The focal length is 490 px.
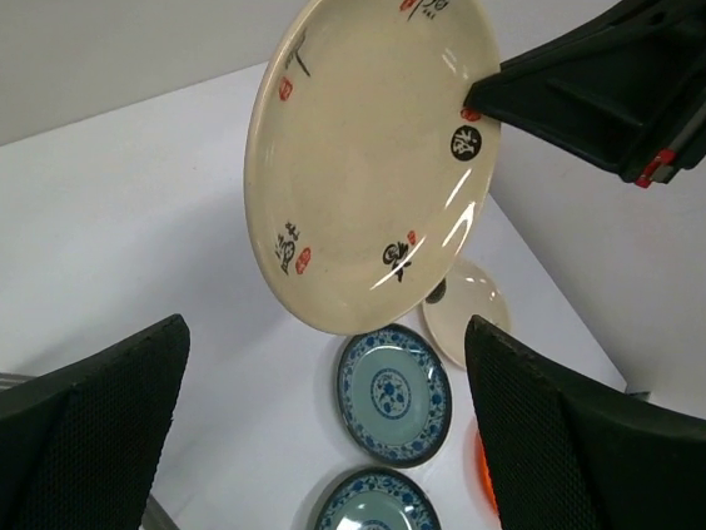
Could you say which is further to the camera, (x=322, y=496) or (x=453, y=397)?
(x=453, y=397)

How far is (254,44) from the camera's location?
1.796ft

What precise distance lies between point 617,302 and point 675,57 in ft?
2.06

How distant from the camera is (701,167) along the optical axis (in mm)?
607

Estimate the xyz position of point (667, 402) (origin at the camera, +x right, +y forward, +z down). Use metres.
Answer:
(0.507, 0.793, 0.222)

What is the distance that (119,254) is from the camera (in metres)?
0.42

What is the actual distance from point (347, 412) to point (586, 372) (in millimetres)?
440

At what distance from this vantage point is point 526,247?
2.537ft

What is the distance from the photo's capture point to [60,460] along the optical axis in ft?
0.27

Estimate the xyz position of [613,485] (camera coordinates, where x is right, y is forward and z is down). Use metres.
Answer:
(0.035, 0.066, 0.030)

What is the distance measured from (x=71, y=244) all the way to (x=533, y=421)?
1.361ft

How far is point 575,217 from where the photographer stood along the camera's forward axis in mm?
734

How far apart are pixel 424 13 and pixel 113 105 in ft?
1.23

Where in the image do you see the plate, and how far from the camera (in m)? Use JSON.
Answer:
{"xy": [368, 150], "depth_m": 0.216}

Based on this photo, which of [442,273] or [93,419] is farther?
[442,273]

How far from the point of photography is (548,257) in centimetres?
78.5

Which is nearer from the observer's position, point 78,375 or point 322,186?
point 78,375

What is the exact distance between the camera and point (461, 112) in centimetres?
23.8
